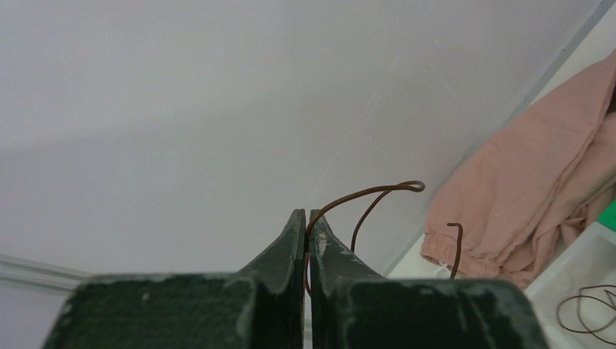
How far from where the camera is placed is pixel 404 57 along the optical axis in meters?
0.470

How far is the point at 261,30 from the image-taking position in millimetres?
414

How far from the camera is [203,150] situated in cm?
47.4

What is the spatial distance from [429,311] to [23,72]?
20.47 inches

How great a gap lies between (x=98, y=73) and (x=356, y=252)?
52.1 centimetres

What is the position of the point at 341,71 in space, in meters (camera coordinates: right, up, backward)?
(0.041, 0.153, -0.461)

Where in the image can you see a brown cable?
(370,190)

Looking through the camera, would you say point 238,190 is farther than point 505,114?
No

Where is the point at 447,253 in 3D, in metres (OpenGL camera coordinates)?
(0.211, -0.122, -0.490)

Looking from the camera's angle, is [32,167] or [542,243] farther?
[32,167]

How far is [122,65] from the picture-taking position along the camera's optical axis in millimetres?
397

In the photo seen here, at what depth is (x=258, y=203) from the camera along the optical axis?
537 mm

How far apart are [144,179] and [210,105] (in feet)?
0.510

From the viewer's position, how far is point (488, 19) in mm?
467

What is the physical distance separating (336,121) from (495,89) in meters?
0.280

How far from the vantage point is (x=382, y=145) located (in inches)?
21.02

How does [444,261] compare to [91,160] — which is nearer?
[91,160]

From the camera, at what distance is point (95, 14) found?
366 mm
